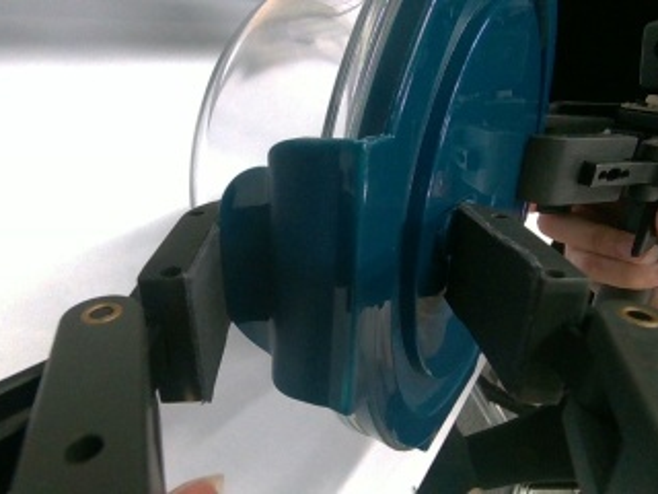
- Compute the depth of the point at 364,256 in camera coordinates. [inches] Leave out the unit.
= 3
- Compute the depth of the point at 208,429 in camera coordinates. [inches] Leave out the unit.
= 6
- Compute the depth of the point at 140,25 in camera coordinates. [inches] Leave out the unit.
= 8
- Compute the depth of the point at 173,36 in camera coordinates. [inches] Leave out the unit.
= 9
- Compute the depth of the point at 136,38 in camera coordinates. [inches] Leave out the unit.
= 8
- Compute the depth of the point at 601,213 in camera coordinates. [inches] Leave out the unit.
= 9
